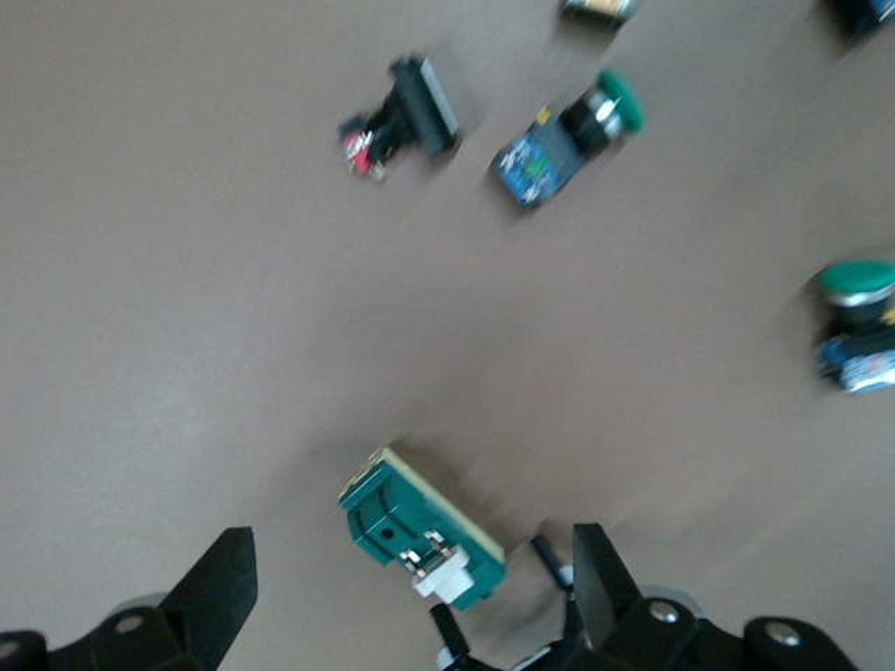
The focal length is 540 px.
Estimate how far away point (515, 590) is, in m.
0.40
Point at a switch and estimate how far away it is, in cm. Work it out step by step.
Location: (420, 529)
Edge pixels: (352, 477), (487, 596)
Size in the image = sqrt((487 - 352)**2 + (596 - 477)**2) = 180 px
True size ~ 12.3 cm
Distance = focal length * true size / size in the image = 540 * 12.3 / 180 = 36.9 cm
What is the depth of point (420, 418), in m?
0.36
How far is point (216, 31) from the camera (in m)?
0.29
